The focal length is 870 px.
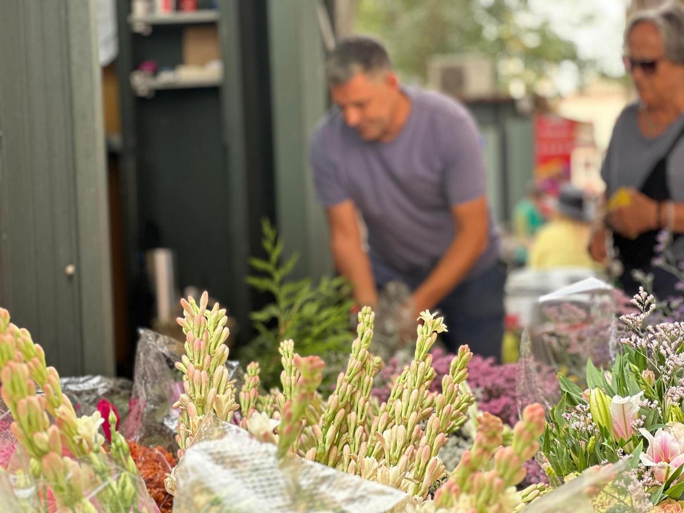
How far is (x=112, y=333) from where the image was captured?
62.0 inches

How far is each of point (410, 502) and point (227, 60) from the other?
11.6ft

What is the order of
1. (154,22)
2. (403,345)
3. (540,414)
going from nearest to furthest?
(540,414), (403,345), (154,22)

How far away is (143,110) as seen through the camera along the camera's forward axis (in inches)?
199

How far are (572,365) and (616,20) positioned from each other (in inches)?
804

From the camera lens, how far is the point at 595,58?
19781 millimetres

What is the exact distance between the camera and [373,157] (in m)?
3.04

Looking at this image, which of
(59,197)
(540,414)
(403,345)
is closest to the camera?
(540,414)

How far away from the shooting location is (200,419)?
33.8 inches

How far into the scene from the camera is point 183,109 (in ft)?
16.7

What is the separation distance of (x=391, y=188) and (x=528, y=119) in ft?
39.0

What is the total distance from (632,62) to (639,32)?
0.08m

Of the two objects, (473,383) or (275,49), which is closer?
(473,383)

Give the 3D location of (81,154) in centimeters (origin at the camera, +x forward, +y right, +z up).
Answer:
(145, -44, 17)

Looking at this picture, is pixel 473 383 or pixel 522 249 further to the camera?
pixel 522 249

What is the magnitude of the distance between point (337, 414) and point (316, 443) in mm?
38

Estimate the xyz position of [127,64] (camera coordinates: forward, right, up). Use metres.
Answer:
(4.77, -1.17, 1.06)

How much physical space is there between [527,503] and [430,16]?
20207 mm

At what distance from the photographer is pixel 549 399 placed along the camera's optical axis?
4.08ft

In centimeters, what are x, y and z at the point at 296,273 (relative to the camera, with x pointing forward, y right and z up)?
(411, -21, -8)

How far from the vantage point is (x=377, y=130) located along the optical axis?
2.92 metres

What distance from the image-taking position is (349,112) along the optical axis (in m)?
2.79

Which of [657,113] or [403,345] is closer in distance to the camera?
[403,345]
